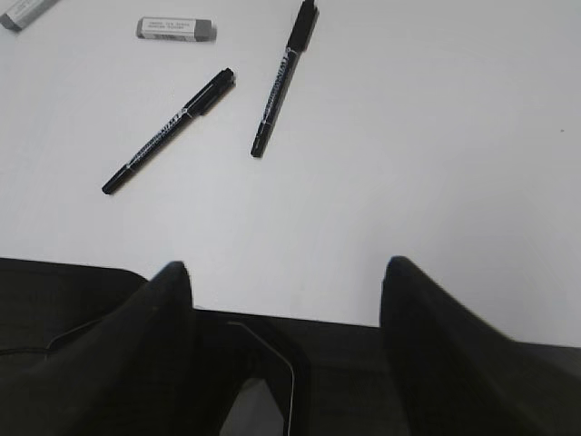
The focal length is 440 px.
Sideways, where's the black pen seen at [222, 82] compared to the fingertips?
About 5 cm left.
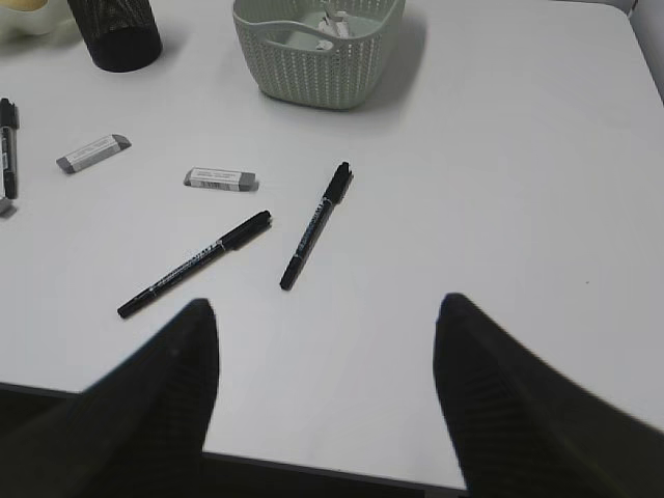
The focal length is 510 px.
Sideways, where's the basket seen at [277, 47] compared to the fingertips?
About 4 cm left.
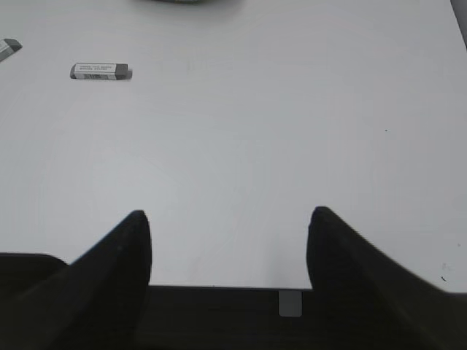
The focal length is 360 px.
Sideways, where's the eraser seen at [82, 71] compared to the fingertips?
About 16 cm left.
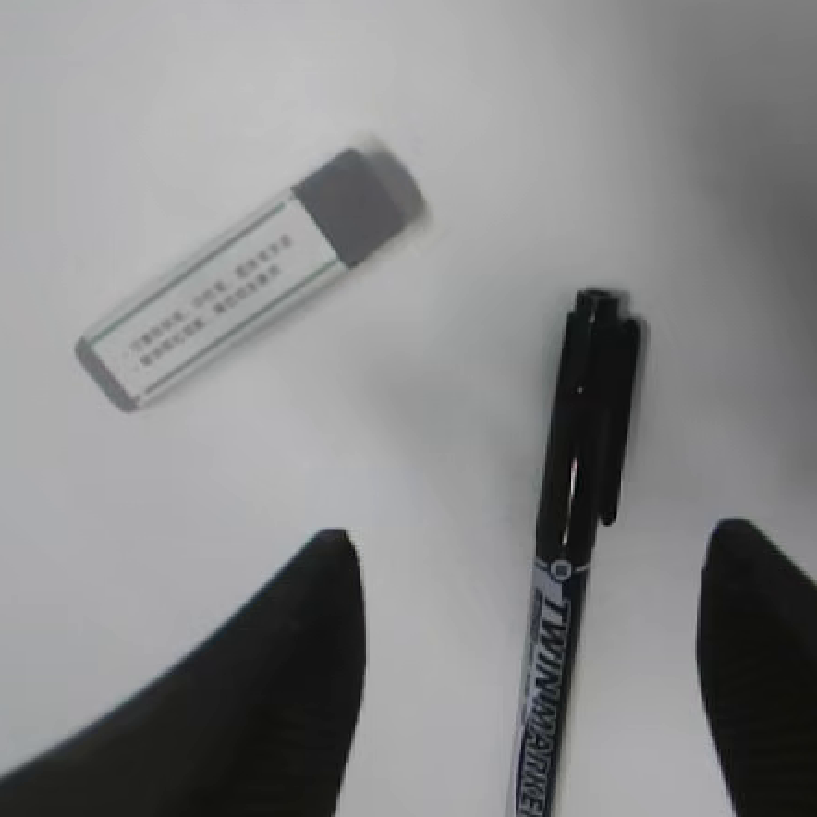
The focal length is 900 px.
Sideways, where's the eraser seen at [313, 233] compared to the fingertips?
About 4 cm left.
